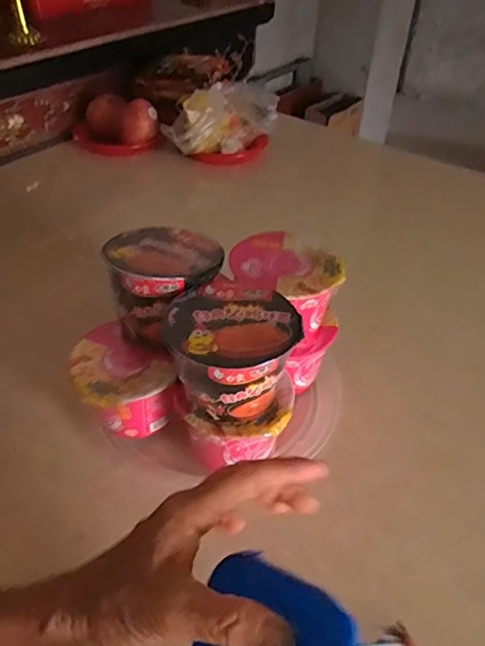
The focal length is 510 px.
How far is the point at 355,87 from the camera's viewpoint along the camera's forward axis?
8.171 feet

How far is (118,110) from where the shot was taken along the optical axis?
90.1 cm

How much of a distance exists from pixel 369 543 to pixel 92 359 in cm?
27.3

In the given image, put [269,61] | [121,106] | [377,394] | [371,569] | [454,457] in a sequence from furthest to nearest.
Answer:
1. [269,61]
2. [121,106]
3. [377,394]
4. [454,457]
5. [371,569]

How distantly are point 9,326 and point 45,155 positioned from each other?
32.4 cm

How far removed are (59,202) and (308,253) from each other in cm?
66.3

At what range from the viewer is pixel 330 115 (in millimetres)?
2429

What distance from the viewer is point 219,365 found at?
34.6 cm

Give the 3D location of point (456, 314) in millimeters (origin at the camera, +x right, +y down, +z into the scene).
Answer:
(266, -10, 639)

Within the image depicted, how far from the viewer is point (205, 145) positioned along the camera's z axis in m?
0.88

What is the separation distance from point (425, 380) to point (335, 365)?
10.1 cm

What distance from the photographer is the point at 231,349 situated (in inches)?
14.12

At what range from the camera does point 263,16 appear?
4.120ft

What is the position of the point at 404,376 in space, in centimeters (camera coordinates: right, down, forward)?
(17.6, 5.8, 55.9)

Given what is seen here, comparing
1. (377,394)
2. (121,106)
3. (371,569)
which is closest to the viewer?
(371,569)

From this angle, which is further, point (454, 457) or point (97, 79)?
point (97, 79)

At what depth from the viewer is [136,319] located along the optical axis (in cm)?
42.8

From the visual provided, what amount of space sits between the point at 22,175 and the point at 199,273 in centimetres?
64.5

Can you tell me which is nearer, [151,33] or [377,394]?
[377,394]

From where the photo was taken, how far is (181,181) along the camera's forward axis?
98.2 cm

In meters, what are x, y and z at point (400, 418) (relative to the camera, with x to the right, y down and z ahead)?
(0.158, 0.095, 0.514)

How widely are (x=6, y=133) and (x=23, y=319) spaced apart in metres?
0.34

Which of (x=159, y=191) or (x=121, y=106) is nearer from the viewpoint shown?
(x=121, y=106)
